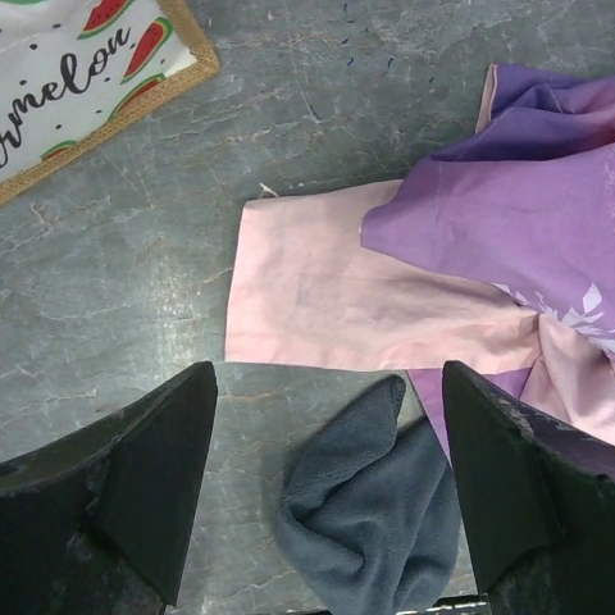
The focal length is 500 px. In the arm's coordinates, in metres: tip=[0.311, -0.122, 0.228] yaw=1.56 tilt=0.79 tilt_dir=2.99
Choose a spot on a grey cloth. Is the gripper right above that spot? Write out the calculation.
Grey cloth: at (368, 525)
Going straight down, the gripper lands at: (287, 303)
Gap right in the image: about 0.052 m
Gap up in the image: about -0.154 m
Image right, in the arm's axes = (cos(yaw), sin(yaw)) = (cos(1.56), sin(1.56)) = (0.011, 1.000)
Image up, in the arm's axes = (-sin(yaw), cos(yaw)) = (-1.000, 0.011)
Move = gap right * image right + gap up * image up = 0.052 * (0.011, 1.000) + (-0.154) * (-1.000, 0.011) = (0.155, 0.050) m
Goal = tip + move = (0.311, -0.122) + (0.155, 0.050) = (0.466, -0.072) m
Length of the move = sqrt(0.155^2 + 0.050^2) = 0.163 m
Lined up (within 0.02 m)? 0.163 >= 0.02, so no
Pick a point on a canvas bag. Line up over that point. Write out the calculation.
Canvas bag: at (26, 82)
Going straight down, the gripper lands at: (287, 303)
Gap right in the image: about -0.125 m
Gap up in the image: about 0.116 m
Image right, in the arm's axes = (cos(yaw), sin(yaw)) = (cos(1.56), sin(1.56)) = (0.011, 1.000)
Image up, in the arm's axes = (-sin(yaw), cos(yaw)) = (-1.000, 0.011)
Move = gap right * image right + gap up * image up = -0.125 * (0.011, 1.000) + 0.116 * (-1.000, 0.011) = (-0.117, -0.124) m
Goal = tip + move = (0.311, -0.122) + (-0.117, -0.124) = (0.194, -0.246) m
Length of the move = sqrt((-0.117)^2 + (-0.124)^2) = 0.170 m
Lined up already (within 0.02 m)? 0.170 >= 0.02, so no
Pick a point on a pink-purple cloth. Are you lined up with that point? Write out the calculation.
Pink-purple cloth: at (587, 204)
Going straight down, the gripper lands at: (287, 303)
Gap right in the image: about 0.171 m
Gap up in the image: about 0.063 m
Image right, in the arm's axes = (cos(yaw), sin(yaw)) = (cos(1.56), sin(1.56)) = (0.011, 1.000)
Image up, in the arm's axes = (-sin(yaw), cos(yaw)) = (-1.000, 0.011)
Move = gap right * image right + gap up * image up = 0.171 * (0.011, 1.000) + 0.063 * (-1.000, 0.011) = (-0.061, 0.172) m
Goal = tip + move = (0.311, -0.122) + (-0.061, 0.172) = (0.250, 0.050) m
Length of the move = sqrt((-0.061)^2 + 0.172^2) = 0.182 m
Lined up (within 0.02 m)? 0.182 >= 0.02, so no
